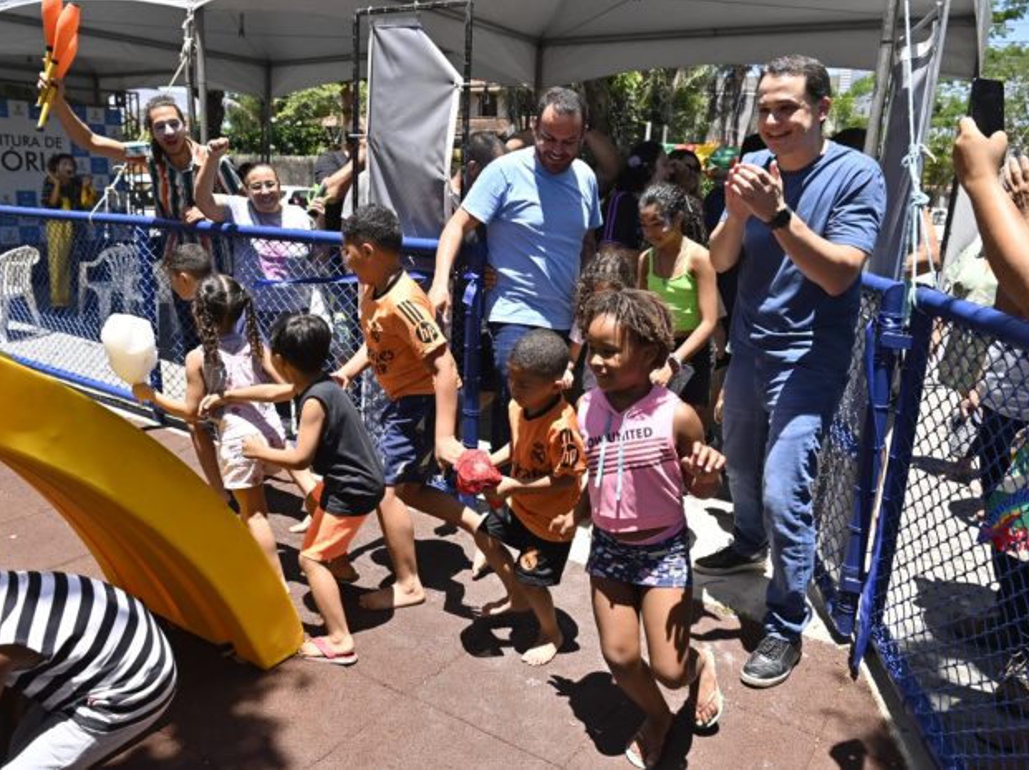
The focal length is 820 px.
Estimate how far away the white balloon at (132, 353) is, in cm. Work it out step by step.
Edges: (129, 314), (129, 384)
True size ≈ 28.4 cm
Apparent size = 384 − 314 = 70 px
Depth = focal length × true size / apparent size = 820 × 28.4 / 70 = 332.7 cm
